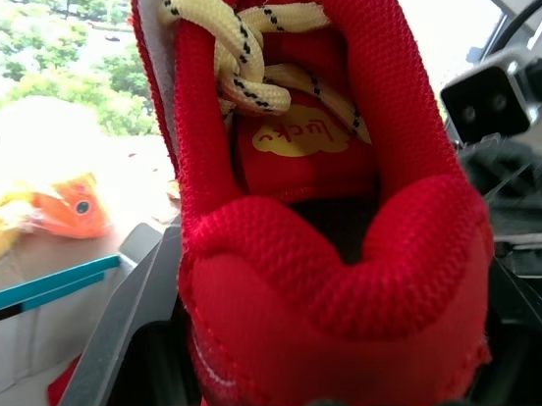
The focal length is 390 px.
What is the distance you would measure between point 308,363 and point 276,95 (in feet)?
0.160

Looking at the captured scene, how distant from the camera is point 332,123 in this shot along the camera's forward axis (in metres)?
0.083

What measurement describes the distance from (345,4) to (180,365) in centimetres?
6.8

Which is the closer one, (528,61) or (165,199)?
(528,61)

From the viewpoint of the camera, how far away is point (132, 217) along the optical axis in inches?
19.28

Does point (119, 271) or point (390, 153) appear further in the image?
point (119, 271)

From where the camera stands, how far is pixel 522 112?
0.181 meters

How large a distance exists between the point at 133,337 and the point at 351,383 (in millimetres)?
35

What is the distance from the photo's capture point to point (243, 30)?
0.067 metres

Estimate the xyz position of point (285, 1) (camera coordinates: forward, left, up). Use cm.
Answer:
(7.4, -0.3, 3.9)

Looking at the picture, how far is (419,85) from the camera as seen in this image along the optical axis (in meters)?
0.063

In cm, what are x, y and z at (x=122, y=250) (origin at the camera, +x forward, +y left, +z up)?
(31.0, 11.8, -3.8)

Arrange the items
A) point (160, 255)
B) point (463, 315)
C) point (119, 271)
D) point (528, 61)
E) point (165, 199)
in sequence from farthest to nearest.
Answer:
point (165, 199), point (119, 271), point (528, 61), point (160, 255), point (463, 315)

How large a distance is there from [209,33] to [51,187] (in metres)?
0.371

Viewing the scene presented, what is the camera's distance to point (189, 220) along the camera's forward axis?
0.201 feet

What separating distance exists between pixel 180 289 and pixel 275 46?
0.049 meters

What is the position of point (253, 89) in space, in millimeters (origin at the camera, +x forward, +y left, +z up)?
(74, 3, 22)

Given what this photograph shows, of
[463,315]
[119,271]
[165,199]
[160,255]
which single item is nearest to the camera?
[463,315]

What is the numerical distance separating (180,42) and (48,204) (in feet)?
1.187

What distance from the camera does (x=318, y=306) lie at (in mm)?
54

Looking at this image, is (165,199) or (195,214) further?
(165,199)

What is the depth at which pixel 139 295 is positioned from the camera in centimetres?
6.9

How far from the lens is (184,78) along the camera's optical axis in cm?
6.6
